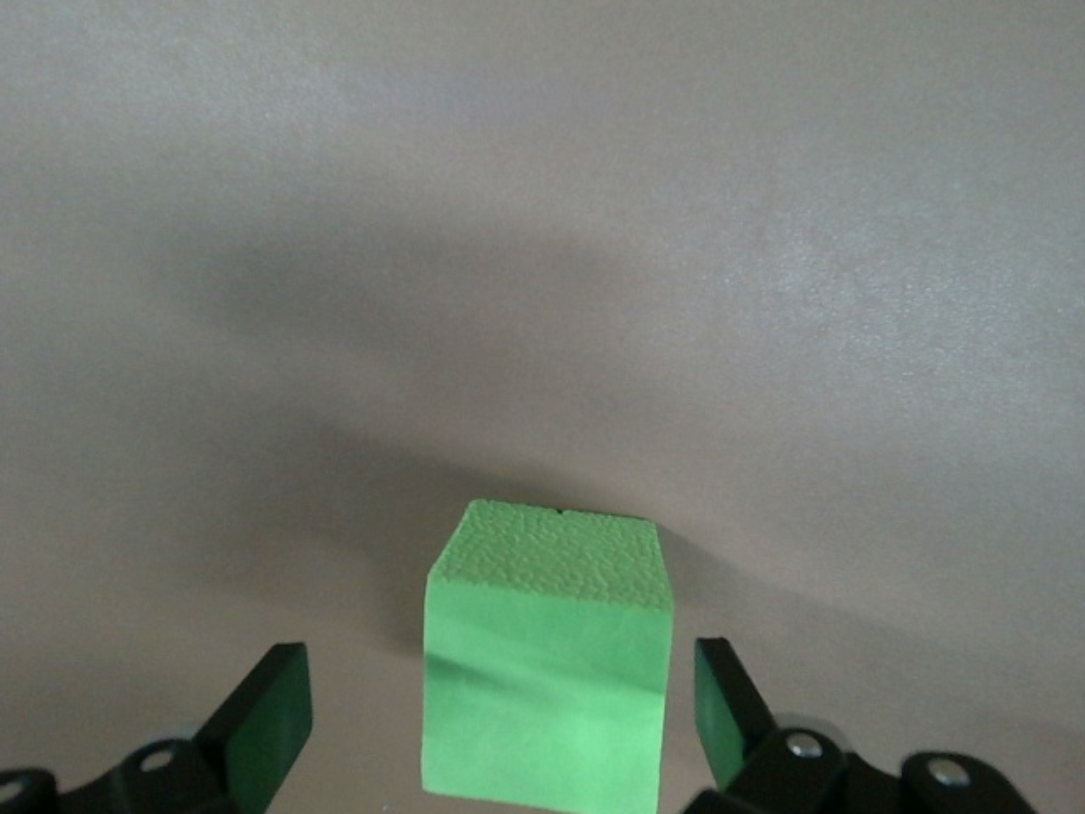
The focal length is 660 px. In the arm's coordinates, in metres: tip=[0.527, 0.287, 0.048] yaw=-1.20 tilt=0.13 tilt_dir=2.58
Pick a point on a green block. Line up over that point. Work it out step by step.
Green block: pixel (548, 602)
Spot straight below the gripper: (502, 648)
Offset right in the image ~ 0.012 m
Offset up in the image ~ 0.016 m
Image right, in the arm's axes = (cos(yaw), sin(yaw)) = (cos(-1.20), sin(-1.20)) = (0.362, -0.932)
Image up, in the arm's axes = (-sin(yaw), cos(yaw)) = (0.932, 0.362)
Move = offset right * image right + offset up * image up = 0.012 * (0.362, -0.932) + 0.016 * (0.932, 0.362) = (0.019, -0.005) m
New position = tip + move = (0.527, 0.287) + (0.019, -0.005) = (0.546, 0.282) m
Length of the move = sqrt(0.019**2 + (-0.005)**2) = 0.01965 m
Lined up to begin with (within 0.02 m)? 0.01965 < 0.02, so yes
